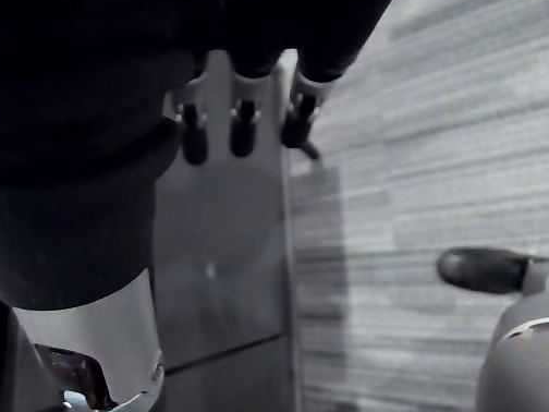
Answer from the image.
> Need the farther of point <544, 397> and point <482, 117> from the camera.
Point <482, 117>.
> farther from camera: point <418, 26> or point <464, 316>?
Point <418, 26>.
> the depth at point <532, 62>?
About 21.2 inches.
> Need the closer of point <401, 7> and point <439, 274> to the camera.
Point <439, 274>.
